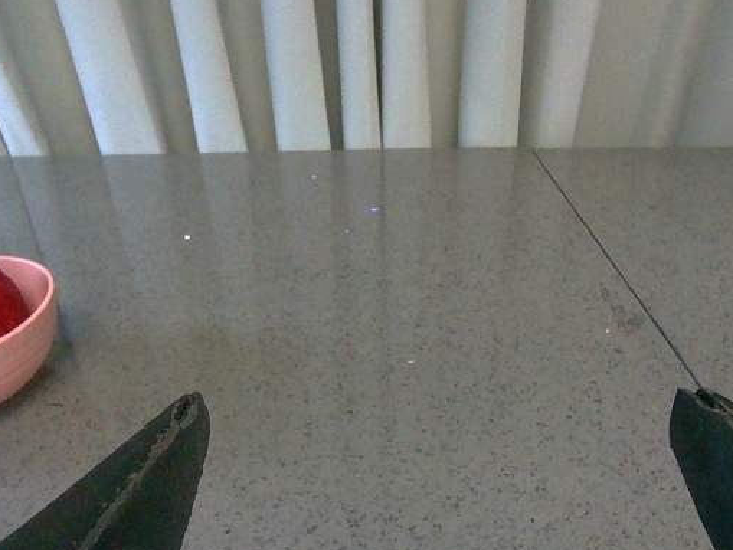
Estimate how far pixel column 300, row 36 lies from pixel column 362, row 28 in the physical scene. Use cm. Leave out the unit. 7.3
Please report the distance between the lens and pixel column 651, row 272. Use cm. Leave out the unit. 44.9
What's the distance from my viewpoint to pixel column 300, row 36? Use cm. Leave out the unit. 67.1
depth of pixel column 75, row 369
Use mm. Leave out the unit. 365
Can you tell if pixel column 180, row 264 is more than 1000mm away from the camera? No
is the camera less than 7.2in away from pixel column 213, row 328 No
